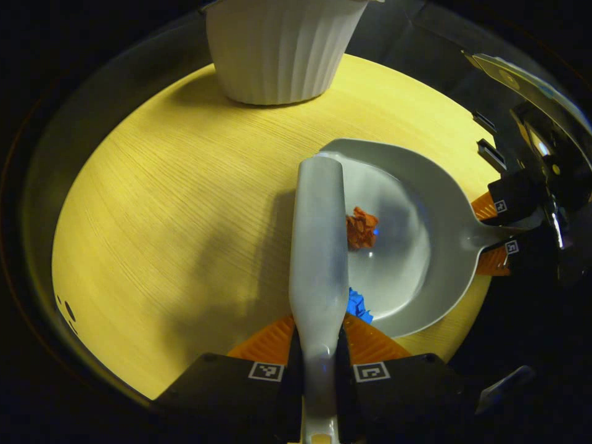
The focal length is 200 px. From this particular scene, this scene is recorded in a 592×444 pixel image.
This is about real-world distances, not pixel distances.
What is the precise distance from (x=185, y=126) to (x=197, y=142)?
0.186 feet

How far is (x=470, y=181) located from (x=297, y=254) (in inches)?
11.93

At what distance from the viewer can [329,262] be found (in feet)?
0.41

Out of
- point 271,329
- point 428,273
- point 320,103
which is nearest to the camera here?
point 271,329

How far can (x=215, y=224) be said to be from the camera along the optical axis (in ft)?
0.71

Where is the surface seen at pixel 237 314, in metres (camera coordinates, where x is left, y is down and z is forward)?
(0.068, 0.117, 0.193)

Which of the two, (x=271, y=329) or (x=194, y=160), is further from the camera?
(x=194, y=160)

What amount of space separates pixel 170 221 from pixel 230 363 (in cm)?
21.1

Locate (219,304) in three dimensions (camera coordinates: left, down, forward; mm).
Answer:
(89, 105, 196)

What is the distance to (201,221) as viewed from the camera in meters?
0.22

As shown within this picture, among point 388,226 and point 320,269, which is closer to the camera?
point 320,269

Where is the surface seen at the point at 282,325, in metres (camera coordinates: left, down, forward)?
(0.011, 0.079, 0.116)

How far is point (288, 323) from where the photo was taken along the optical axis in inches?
4.68

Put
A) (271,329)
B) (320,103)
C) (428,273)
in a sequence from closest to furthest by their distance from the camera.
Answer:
(271,329), (428,273), (320,103)

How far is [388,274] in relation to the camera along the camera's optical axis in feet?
0.62

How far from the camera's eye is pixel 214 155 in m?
0.23

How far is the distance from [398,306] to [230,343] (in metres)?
0.20

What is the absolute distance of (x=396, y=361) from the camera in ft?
0.20

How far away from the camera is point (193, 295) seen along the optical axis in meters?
0.20

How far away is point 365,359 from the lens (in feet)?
0.24

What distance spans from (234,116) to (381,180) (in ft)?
0.77

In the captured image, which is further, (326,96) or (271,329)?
(326,96)

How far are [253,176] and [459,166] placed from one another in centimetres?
31.0
